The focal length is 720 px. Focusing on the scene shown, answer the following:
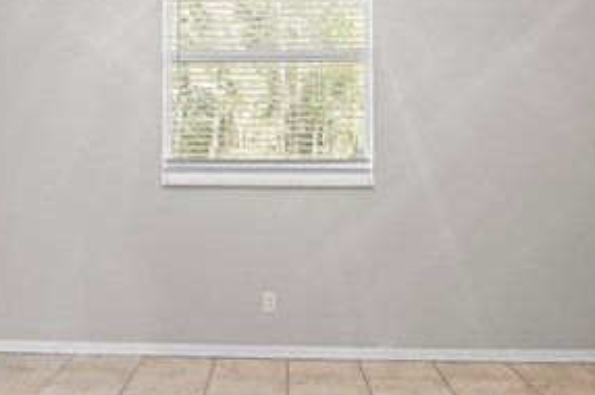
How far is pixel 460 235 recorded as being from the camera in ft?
13.6

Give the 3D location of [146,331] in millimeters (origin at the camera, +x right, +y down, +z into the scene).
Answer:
(-868, 759, 4152)

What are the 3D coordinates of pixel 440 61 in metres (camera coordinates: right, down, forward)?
(0.80, -0.77, 4.09)

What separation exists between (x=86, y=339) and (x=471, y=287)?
7.20 feet

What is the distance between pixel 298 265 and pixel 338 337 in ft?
1.51

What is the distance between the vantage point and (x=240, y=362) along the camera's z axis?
13.4 feet

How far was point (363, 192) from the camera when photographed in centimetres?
412

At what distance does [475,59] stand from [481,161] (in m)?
0.57

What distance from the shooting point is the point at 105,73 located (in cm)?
404

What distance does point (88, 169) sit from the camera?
4.08 m

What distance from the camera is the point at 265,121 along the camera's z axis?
4170 mm

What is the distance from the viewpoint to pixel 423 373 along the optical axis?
13.0 feet

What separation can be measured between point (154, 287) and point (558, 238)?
2.27m

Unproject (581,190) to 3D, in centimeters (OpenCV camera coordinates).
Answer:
(156, -5, 415)

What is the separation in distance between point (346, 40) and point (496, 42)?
0.83 metres

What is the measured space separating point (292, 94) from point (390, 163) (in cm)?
68

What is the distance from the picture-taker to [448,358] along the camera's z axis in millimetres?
4181

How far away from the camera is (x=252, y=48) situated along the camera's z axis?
4139 mm
